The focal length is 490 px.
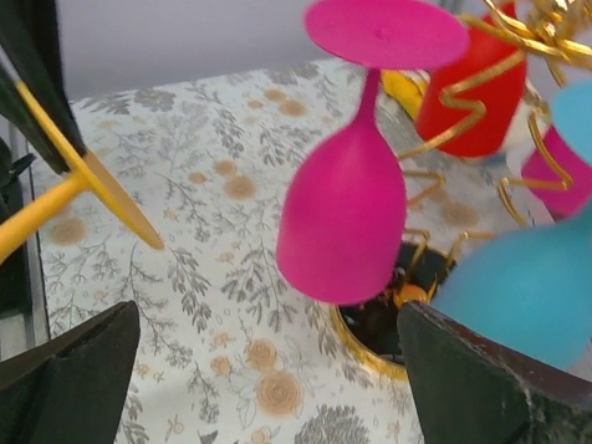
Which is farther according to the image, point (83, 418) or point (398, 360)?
point (398, 360)

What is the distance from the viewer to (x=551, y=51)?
0.269 meters

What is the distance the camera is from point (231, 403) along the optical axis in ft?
1.339

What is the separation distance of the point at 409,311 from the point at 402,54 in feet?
0.400

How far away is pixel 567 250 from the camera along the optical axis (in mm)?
231

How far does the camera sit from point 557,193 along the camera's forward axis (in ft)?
1.292

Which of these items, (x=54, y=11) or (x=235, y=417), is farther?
(x=235, y=417)

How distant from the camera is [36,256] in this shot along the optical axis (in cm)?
49.2

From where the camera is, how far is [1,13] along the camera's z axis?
0.472 ft

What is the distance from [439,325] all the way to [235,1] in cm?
73.0

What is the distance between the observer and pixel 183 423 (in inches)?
15.44

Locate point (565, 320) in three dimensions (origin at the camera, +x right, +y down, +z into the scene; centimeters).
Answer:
(12.9, 4.7, 23.6)

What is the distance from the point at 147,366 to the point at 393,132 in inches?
17.94

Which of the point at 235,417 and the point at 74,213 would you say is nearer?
the point at 235,417

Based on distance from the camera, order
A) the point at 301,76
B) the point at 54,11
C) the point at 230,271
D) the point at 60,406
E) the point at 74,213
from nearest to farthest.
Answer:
the point at 60,406 → the point at 54,11 → the point at 230,271 → the point at 74,213 → the point at 301,76

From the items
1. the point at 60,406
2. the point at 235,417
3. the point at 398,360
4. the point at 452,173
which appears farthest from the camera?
the point at 452,173

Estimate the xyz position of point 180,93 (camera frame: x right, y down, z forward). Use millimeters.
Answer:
(-168, -186, 712)

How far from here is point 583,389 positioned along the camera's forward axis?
82 millimetres

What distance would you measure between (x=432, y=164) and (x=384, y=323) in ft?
0.911

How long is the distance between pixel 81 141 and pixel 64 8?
60.6 cm

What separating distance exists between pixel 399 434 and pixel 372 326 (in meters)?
0.096

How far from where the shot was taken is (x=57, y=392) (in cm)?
9.0

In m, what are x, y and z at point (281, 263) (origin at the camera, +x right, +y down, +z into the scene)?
(-0.010, 0.028, 0.329)
